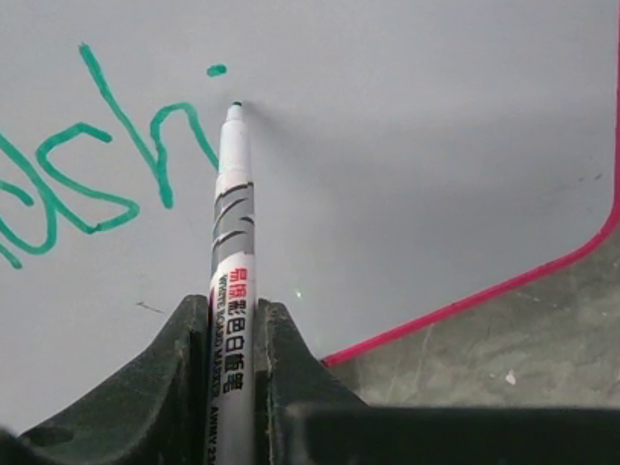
[INFO] measured depth of the surface at column 181, row 452: 0.092 m
[INFO] range to the surface at column 508, row 204: 0.237 m
[INFO] the surface at column 78, row 435 depth estimate: 0.074 m
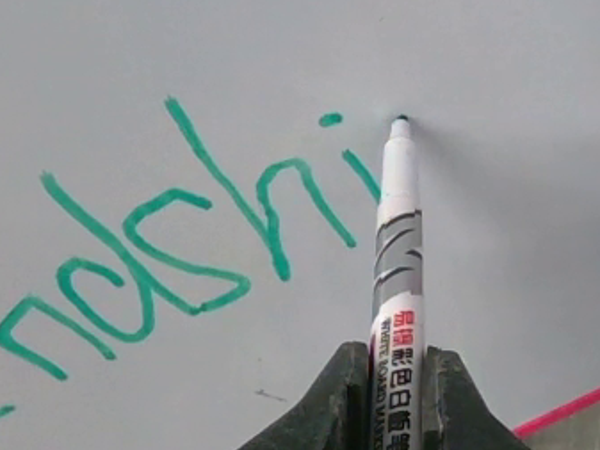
[INFO] measured depth of the surface at column 16, row 57: 0.174 m
[INFO] range to the surface at column 499, row 116: 0.179 m
[INFO] the surface at column 194, row 434 depth estimate: 0.241 m
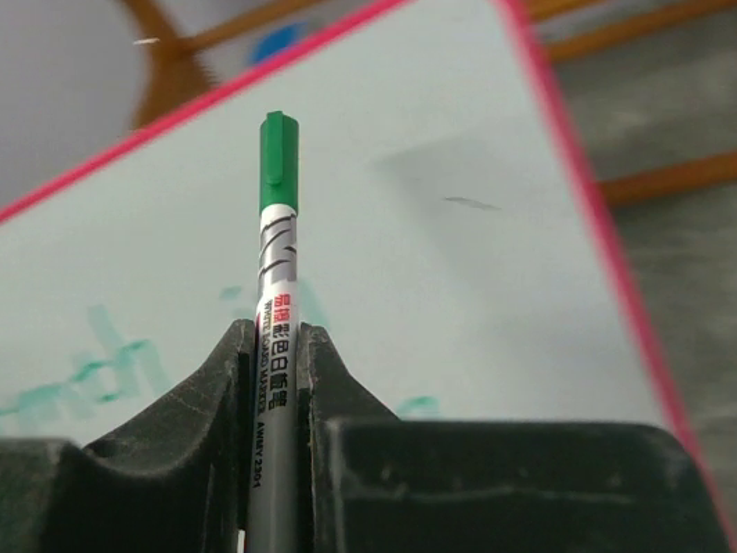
[INFO] measured depth of the surface at column 513, row 97: 0.235 m
[INFO] range to the surface at column 220, row 509: 0.082 m
[INFO] the surface at column 126, row 410 depth estimate: 0.284 m
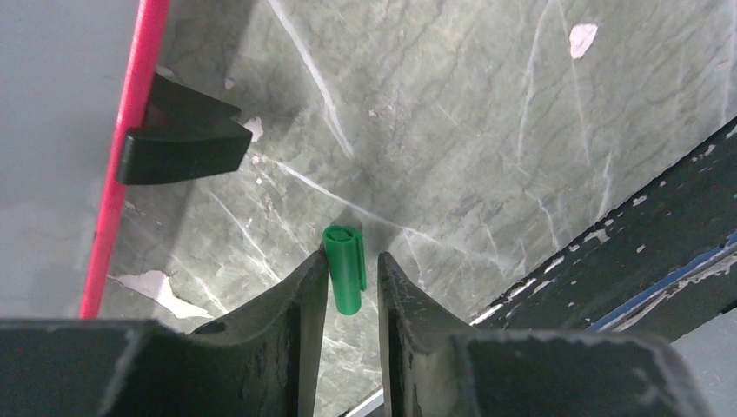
[INFO] measured depth of the surface at column 624, row 268: 0.178 m
[INFO] range to the surface at column 434, row 282: 0.169 m
[INFO] the surface at column 222, row 282 depth estimate: 0.154 m
